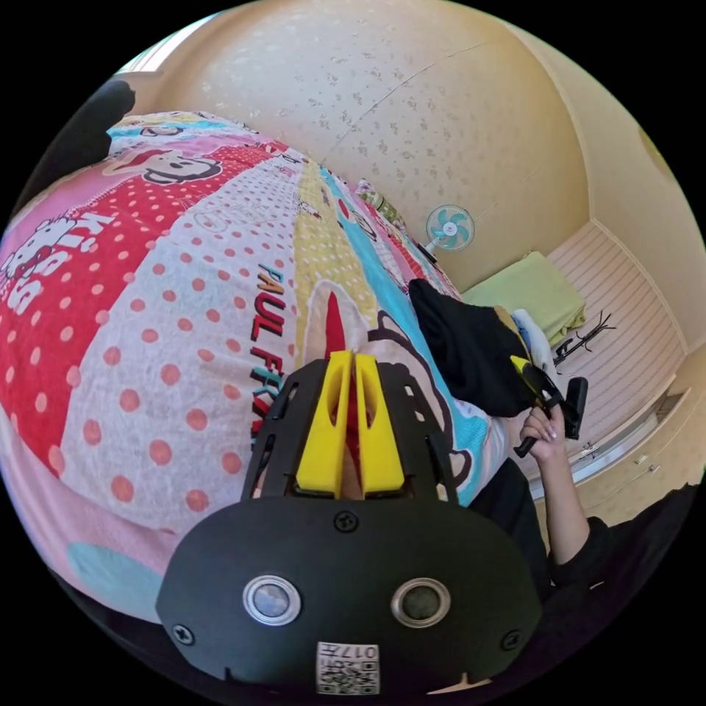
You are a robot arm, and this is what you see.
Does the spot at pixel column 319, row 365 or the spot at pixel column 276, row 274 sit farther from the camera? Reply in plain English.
Comparing how far the spot at pixel column 319, row 365 and the spot at pixel column 276, row 274 are from the camera, the farther is the spot at pixel column 276, row 274.
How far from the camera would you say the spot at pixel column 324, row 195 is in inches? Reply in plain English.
In this image, the depth of the spot at pixel column 324, row 195 is roughly 18.7 inches.
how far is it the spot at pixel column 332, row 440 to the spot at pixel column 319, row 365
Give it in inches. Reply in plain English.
As the crow flies, the spot at pixel column 332, row 440 to the spot at pixel column 319, row 365 is 1.8 inches.
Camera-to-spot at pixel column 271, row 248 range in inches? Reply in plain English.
The spot at pixel column 271, row 248 appears at a camera distance of 7.1 inches.
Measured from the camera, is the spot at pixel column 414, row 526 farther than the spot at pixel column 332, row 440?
No.
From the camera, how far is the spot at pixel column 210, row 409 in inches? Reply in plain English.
The range from the camera to the spot at pixel column 210, row 409 is 3.2 inches.
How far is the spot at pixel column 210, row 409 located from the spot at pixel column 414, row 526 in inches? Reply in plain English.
The estimated distance from the spot at pixel column 414, row 526 to the spot at pixel column 210, row 409 is 3.7 inches.
